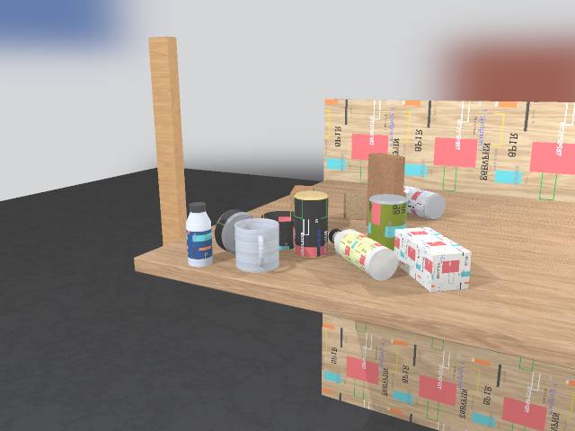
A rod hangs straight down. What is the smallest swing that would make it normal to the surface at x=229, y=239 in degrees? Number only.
89
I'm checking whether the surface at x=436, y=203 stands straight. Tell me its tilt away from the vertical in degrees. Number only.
0
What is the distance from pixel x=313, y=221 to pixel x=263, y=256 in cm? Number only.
13.4
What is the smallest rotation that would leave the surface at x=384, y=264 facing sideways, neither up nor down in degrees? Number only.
0
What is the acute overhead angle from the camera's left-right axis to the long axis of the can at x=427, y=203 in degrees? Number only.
62
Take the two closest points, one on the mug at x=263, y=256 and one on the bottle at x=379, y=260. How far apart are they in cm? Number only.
10.8
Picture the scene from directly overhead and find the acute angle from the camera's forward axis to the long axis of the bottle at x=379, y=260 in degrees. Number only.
21
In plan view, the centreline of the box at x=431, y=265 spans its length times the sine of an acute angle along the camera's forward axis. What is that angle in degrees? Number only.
78
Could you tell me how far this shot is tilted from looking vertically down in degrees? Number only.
75
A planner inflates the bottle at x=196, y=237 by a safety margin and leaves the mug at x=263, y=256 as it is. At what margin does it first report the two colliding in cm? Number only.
4.6
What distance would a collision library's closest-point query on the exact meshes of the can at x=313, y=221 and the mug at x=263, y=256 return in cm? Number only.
4.5
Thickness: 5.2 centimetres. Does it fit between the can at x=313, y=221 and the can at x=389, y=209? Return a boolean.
True
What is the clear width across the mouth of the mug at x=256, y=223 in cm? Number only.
7.9
